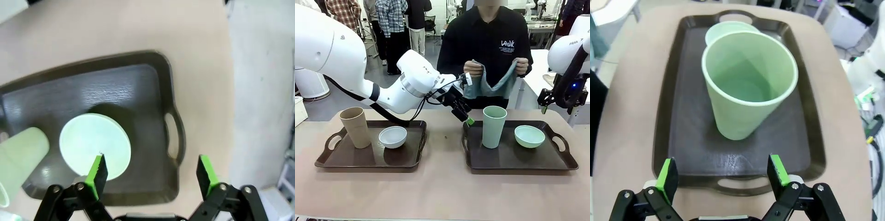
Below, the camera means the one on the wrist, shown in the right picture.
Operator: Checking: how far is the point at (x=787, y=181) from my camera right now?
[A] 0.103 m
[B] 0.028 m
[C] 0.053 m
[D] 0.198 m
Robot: A
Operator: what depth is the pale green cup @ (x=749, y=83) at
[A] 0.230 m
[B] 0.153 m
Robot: A
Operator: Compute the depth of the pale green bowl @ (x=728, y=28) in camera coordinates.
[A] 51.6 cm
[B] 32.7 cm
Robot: B
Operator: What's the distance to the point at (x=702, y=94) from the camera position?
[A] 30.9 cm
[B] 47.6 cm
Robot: A
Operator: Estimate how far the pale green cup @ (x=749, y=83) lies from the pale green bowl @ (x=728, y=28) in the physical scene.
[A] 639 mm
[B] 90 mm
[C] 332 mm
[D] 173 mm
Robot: D
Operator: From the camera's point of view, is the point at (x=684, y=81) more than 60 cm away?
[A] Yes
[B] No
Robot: B
